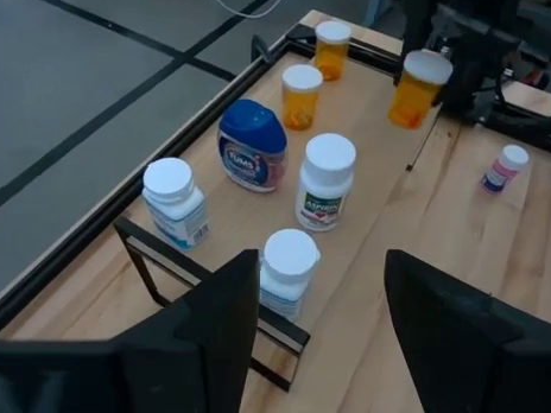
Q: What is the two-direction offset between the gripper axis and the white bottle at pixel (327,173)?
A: 0.8 inches to the right / 1.2 inches down
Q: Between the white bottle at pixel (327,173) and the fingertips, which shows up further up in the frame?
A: the white bottle at pixel (327,173)
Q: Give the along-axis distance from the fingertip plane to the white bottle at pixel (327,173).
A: 8.4 inches
